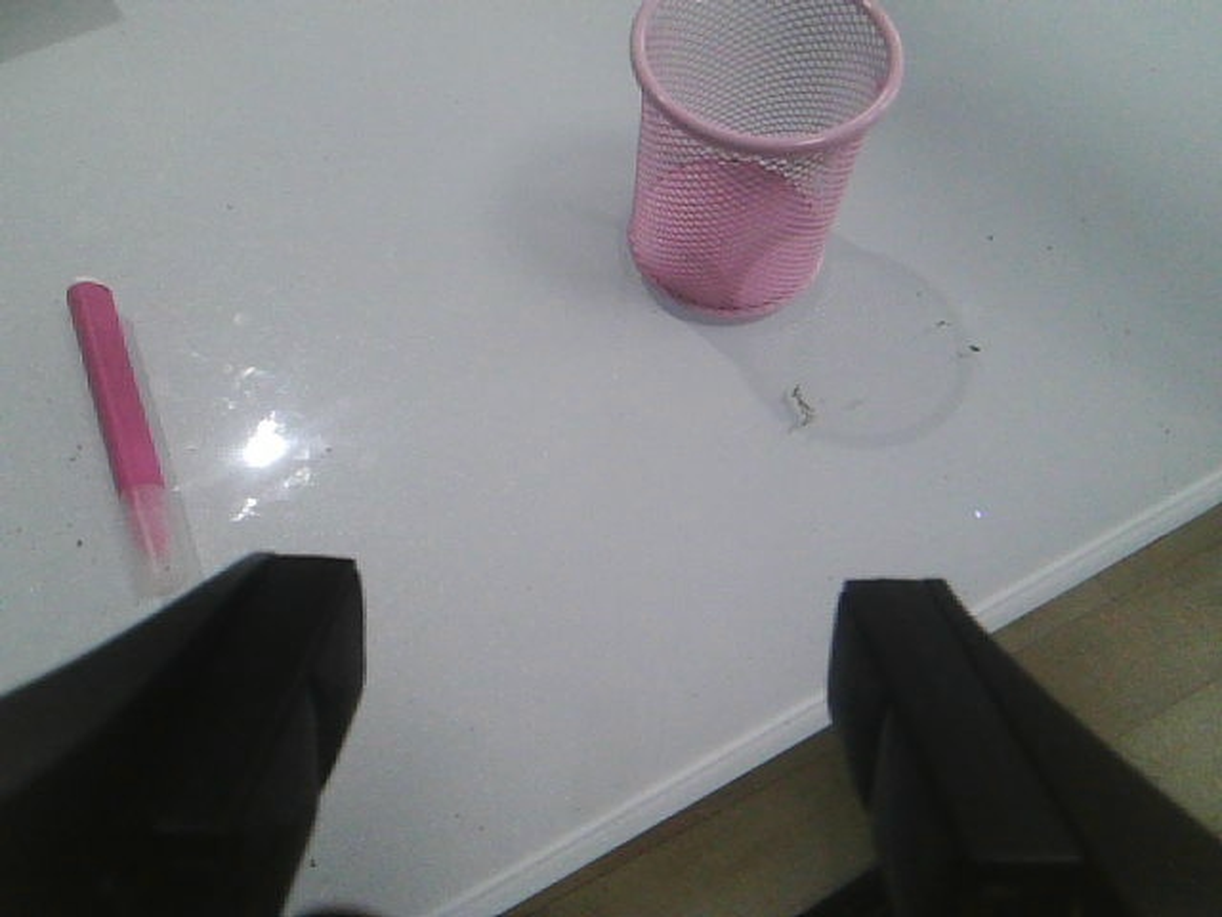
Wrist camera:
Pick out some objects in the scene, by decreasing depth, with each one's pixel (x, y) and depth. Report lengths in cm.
pink mesh cup: [757, 115]; 36.1 cm
pink marker: [140, 482]; 32.2 cm

